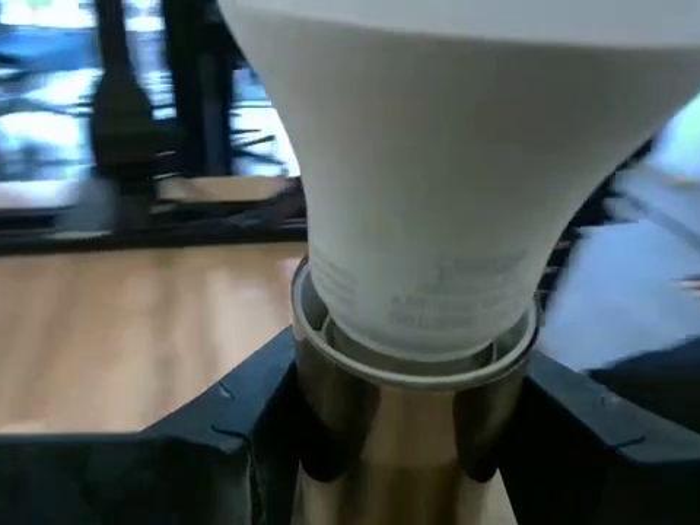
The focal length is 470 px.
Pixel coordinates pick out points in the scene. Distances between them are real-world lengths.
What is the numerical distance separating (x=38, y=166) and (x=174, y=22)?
2.104 meters

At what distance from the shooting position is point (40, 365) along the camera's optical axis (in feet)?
1.265

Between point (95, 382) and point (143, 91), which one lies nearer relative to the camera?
point (95, 382)

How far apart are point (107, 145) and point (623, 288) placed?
5.839 feet

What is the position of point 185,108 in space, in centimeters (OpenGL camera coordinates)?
(-28.5, 26.6, -81.1)

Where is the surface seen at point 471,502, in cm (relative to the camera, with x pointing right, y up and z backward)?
(2.2, -4.4, -8.5)

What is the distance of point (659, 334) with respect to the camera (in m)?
1.515

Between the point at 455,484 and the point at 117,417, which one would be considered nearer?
the point at 455,484

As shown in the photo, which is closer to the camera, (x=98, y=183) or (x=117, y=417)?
(x=117, y=417)

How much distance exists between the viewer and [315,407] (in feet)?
0.265

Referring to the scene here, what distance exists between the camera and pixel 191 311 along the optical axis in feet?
1.513

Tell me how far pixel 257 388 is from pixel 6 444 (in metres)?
0.040

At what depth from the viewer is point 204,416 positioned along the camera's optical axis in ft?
0.209

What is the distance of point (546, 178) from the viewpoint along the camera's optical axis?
57mm

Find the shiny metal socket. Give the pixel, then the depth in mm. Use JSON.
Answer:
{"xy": [409, 436], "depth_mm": 76}

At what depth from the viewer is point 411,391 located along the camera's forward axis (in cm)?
7.2

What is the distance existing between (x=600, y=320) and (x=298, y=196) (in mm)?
1350

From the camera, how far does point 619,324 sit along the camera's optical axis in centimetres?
153.8
